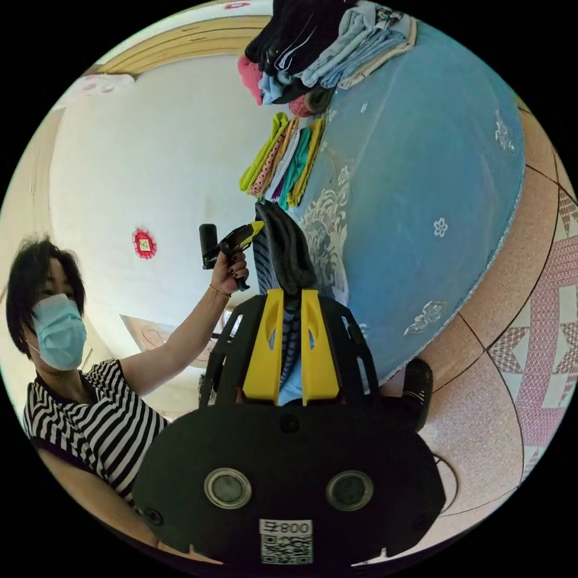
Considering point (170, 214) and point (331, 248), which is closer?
point (331, 248)

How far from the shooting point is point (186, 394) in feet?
9.689

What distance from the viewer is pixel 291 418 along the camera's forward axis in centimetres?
4.7

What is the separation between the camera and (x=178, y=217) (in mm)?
1054

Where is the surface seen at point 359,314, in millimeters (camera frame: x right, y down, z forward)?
(124, 38, 294)

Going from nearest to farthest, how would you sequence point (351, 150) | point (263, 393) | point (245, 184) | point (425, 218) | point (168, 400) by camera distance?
point (263, 393)
point (425, 218)
point (351, 150)
point (245, 184)
point (168, 400)

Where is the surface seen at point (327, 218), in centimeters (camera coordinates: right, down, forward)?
(8.7, -18.1, 38.2)

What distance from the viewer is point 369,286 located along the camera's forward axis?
26.5cm

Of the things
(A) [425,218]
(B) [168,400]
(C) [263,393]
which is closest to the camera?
(C) [263,393]

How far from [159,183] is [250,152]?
0.693m

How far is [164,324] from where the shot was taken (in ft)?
6.170

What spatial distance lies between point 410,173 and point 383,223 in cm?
8.4

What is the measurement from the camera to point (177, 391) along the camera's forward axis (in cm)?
293.7

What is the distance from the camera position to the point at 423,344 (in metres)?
0.393

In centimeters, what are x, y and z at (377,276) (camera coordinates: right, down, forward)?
(13.7, -2.7, 25.2)

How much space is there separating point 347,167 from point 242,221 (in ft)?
3.374

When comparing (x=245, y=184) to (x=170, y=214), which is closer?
(x=245, y=184)

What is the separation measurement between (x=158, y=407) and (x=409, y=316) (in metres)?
4.512

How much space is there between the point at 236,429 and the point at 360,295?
276 millimetres

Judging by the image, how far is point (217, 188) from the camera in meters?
0.980

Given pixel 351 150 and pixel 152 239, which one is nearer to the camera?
pixel 351 150

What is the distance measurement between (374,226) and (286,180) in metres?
0.538

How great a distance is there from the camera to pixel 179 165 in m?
0.803
